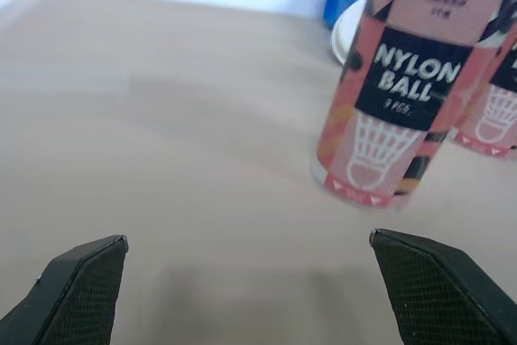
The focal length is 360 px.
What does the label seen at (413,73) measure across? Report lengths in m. 0.036 m
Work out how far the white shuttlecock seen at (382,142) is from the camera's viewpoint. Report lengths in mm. 179 mm
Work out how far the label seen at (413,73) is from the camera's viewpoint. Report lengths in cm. 15.7 cm
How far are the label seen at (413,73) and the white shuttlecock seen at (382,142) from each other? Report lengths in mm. 35 mm
